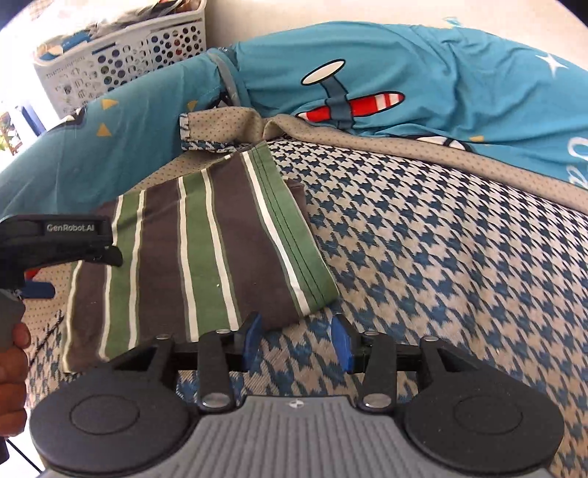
> Next: point (x=481, y=116) or point (x=129, y=163), which is closer to the camera?
That would be point (x=481, y=116).
> Tell me the distance between the camera and point (x=269, y=371).
The depth is 0.161 meters.
> How far back from the lens is point (x=205, y=366)?
Around 0.071 meters.
> I'm trying to figure out if point (x=372, y=254) or point (x=457, y=161) is closer to the camera. Which?
Point (x=372, y=254).
> If you stretched a string from point (x=372, y=254) straight to point (x=129, y=163), how long would it be?
That's roughly 0.323 meters.
